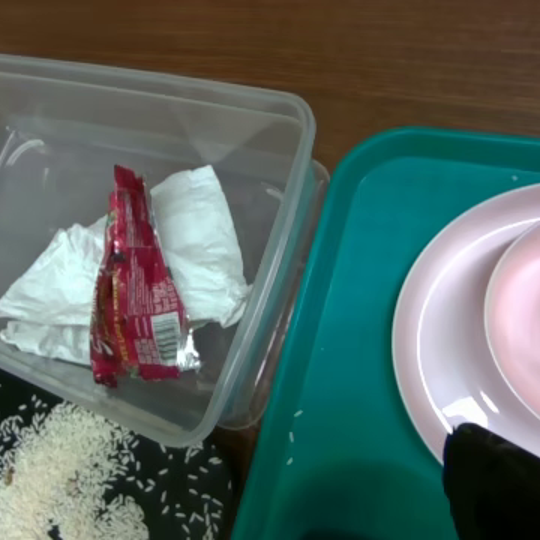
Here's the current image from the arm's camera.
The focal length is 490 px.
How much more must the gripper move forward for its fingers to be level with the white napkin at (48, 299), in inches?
approx. 8.0 inches
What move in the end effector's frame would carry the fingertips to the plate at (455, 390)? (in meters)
right: 0.137 meters; down: 0.110 meters; forward: 0.146 meters
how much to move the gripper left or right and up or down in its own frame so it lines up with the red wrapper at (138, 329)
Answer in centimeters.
left: 4.6 centimeters; down: 9.1 centimeters
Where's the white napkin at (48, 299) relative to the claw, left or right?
left
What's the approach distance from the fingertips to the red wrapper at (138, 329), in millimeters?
approx. 182 millimeters
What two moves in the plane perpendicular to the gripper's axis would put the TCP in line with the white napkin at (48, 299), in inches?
left: 4.2 inches; down: 3.3 inches
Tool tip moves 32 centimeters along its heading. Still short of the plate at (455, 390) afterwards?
no
